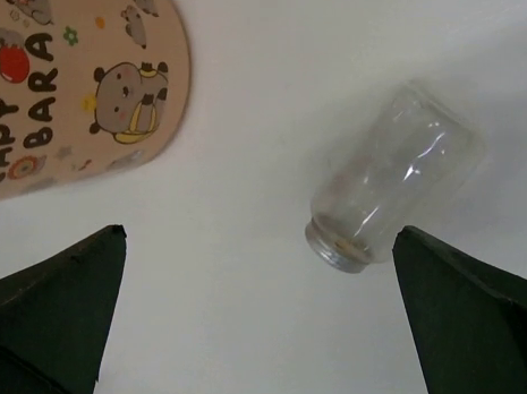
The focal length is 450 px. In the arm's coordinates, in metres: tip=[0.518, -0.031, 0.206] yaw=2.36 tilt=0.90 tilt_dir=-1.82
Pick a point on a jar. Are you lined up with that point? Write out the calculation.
Jar: at (419, 153)
Going straight down, the gripper lands at: (395, 176)
Error right in the picture ≈ 0.015 m
Error up in the picture ≈ 0.015 m
Picture right, in the arm's axes = (cos(yaw), sin(yaw)) = (cos(2.36), sin(2.36)) = (-0.710, 0.704)
Picture up, in the arm's axes = (-sin(yaw), cos(yaw)) = (-0.704, -0.710)
Move = error right × picture right + error up × picture up = 0.015 × (-0.710, 0.704) + 0.015 × (-0.704, -0.710) = (-0.021, 0.000) m
Goal = tip + move = (0.518, -0.031) + (-0.021, 0.000) = (0.497, -0.031) m
Length of the move = √((-0.021)² + 0.000²) = 0.021 m
Lined up (within 0.02 m)? 0.021 ≥ 0.02, so no
